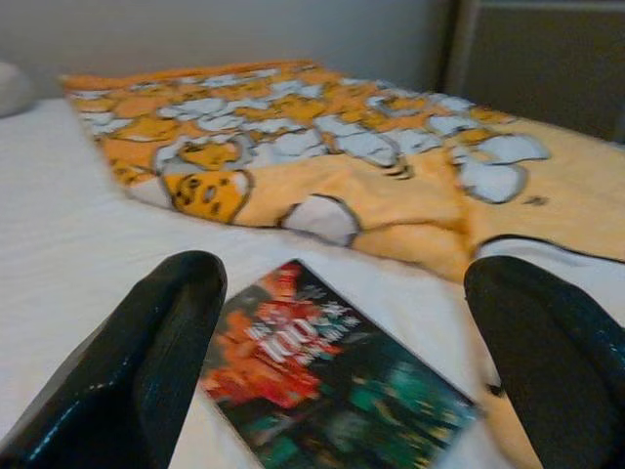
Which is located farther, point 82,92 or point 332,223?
point 82,92

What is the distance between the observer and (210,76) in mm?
1113

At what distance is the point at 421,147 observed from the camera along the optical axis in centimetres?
68.1

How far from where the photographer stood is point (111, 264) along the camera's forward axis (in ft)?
1.403

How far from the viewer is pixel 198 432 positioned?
0.272 metres

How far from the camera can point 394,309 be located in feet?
1.204

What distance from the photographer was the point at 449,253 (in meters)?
0.394

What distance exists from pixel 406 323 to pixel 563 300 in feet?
0.947

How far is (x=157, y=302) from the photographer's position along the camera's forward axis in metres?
0.071

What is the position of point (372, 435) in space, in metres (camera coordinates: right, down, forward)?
(0.038, 0.133, 0.266)

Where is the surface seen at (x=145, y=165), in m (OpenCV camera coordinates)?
(-0.259, -0.107, 0.611)

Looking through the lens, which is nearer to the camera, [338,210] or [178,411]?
[178,411]

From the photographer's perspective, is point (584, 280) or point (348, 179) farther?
point (348, 179)

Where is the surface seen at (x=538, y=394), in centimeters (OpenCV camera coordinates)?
(4.2, 3.0, 7.6)

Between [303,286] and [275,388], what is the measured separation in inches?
3.90

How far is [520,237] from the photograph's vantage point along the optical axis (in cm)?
37.1

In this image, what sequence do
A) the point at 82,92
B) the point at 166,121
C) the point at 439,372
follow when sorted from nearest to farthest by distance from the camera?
the point at 439,372, the point at 166,121, the point at 82,92

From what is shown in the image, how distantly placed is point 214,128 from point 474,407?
2.164 feet

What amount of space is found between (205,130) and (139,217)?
0.303m

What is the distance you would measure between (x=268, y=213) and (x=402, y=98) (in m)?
0.614

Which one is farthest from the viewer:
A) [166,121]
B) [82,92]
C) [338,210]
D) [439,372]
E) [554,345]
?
[82,92]

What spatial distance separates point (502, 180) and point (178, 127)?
1.932 ft

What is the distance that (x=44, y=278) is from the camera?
407mm
